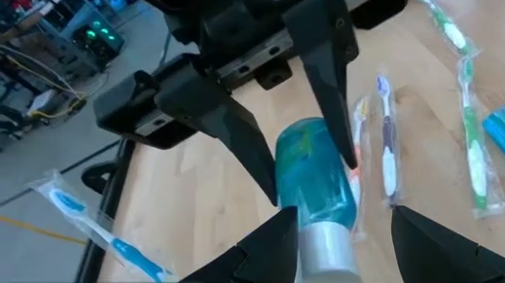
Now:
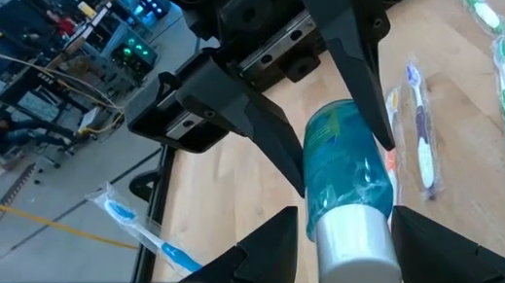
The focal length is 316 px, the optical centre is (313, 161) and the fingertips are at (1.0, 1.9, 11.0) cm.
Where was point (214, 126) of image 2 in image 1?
[183, 126]
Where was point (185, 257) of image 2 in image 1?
[137, 254]
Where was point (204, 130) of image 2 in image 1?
[173, 128]
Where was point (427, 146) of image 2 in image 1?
[392, 155]
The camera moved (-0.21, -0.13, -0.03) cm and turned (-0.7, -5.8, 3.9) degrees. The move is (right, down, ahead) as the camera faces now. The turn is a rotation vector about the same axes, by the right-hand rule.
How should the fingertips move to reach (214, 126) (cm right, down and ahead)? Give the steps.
Match in image 1: (183, 126)
Lens distortion: small
Without the rotation = (183, 126) rotated by (0.7, 5.8, -3.9) degrees = (217, 131)
Disparity in y = 131 - 126 = 5 px, too small to triangulate
Estimated depth: about 20.5 cm
Right of the camera = (x - centre x) * depth / focal length = (214 - 313) * 20.5 / 316 = -6.4 cm
Down from the camera = (y - centre y) * depth / focal length = (126 - 161) * 20.5 / 316 = -2.3 cm
Offset = (right, down, depth) - fingertips = (-6.4, -2.3, 20.5) - (1.0, 1.9, 11.0) = (-7.4, -4.2, 9.5) cm
Is that point where the fingertips would close? no
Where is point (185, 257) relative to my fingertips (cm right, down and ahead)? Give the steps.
Match in image 1: (137, 254)
Lens distortion: small
Without the rotation = (137, 254) rotated by (0.7, 5.8, -3.9) degrees = (183, 256)
Disparity in x = 183 - 185 = -2 px, too small to triangulate
Estimated depth: about 30.2 cm
Right of the camera: about -12.4 cm
Down from the camera: about 9.2 cm
Offset = (right, down, depth) - fingertips = (-12.4, 9.2, 30.2) - (1.0, 1.9, 11.0) = (-13.4, 7.3, 19.2) cm
Is that point where the fingertips would close? no
